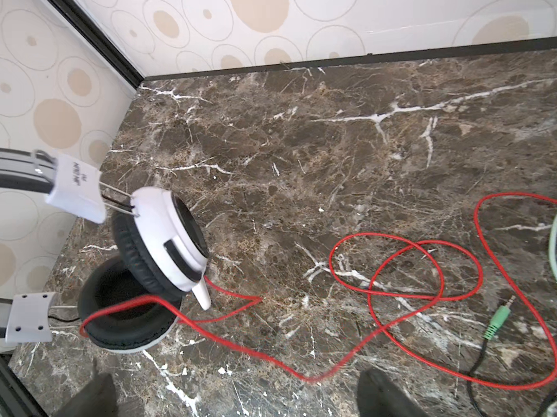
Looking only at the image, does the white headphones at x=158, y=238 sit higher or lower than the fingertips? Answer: In the image, the white headphones at x=158, y=238 appears higher than the fingertips.
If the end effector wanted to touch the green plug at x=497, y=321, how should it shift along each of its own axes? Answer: Move 25.3 centimetres right, 11.3 centimetres down and 14.0 centimetres forward.
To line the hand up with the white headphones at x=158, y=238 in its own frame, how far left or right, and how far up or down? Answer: Move 6.0 centimetres left and 2.1 centimetres down.
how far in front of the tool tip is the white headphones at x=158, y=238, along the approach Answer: 13.3 centimetres more.
